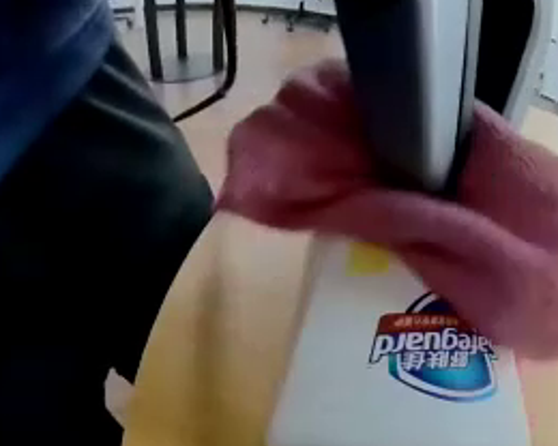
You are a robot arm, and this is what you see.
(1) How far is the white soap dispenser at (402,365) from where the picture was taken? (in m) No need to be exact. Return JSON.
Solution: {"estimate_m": 0.08}
